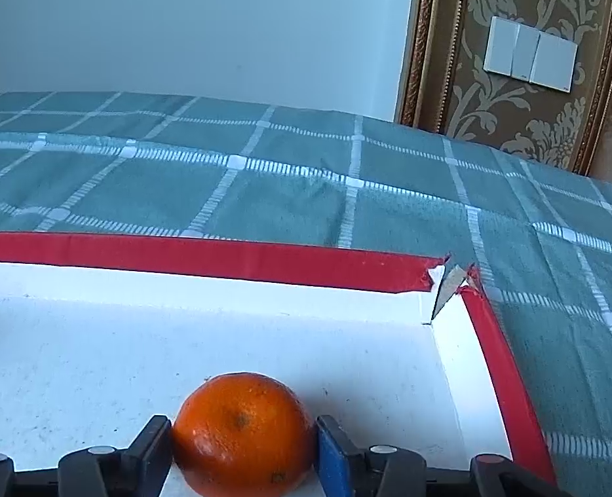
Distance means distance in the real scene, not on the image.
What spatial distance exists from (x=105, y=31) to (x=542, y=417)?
2.409 feet

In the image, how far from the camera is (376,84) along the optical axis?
2.500ft

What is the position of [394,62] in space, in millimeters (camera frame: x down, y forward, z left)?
(-286, 709, -140)

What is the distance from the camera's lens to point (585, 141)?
2.545 feet

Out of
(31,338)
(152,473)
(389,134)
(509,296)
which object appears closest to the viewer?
(152,473)

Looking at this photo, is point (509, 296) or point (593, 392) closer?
point (593, 392)

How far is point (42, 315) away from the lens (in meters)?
0.199

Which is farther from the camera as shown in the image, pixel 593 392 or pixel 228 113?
pixel 228 113

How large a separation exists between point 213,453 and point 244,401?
0.017 metres

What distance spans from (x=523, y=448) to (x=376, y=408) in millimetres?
62

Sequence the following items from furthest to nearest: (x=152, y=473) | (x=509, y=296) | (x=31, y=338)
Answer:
(x=509, y=296)
(x=31, y=338)
(x=152, y=473)

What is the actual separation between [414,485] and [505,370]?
0.111 metres

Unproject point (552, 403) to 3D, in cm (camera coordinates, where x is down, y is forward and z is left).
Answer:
(6.9, 20.3, -11.9)

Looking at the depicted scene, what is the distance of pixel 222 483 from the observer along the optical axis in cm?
11.8

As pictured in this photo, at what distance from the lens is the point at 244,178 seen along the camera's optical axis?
1.160ft

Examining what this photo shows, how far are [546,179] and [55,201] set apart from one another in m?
0.443

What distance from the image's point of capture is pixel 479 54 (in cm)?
67.5

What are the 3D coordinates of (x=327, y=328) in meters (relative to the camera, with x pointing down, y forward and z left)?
(0.036, 0.219, -0.010)

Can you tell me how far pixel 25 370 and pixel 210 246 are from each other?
9.7 cm

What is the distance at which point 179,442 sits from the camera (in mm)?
124

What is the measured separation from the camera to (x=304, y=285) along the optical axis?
0.221 m

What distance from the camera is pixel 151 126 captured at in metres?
0.430

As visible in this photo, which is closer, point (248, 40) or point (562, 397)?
point (562, 397)
